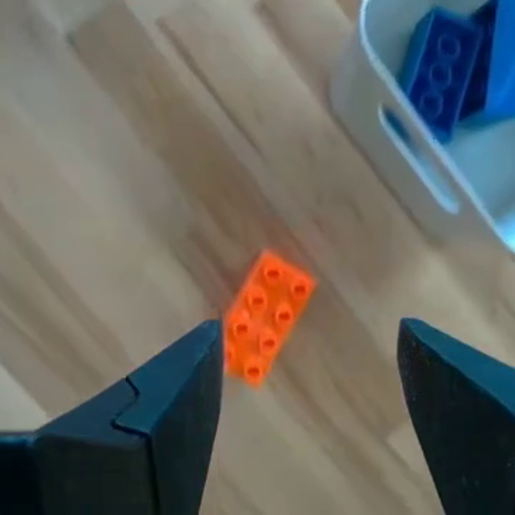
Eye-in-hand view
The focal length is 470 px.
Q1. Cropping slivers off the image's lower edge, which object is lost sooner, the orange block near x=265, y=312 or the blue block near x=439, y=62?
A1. the orange block

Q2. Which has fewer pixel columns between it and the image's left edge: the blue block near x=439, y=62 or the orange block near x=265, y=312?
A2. the orange block

